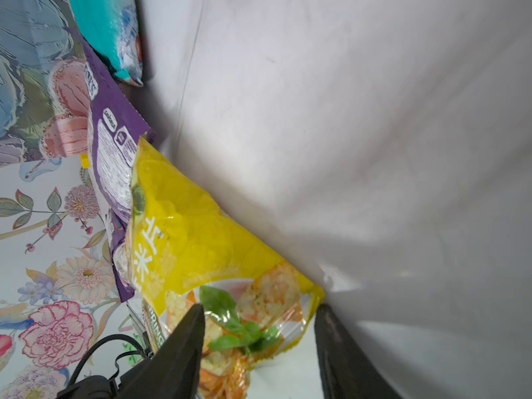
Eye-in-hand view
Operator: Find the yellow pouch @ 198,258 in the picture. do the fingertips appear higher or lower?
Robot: Lower
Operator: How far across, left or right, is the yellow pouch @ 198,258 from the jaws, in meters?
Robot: 0.025 m to the left
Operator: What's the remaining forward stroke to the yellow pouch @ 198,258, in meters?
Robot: Approx. 0.014 m
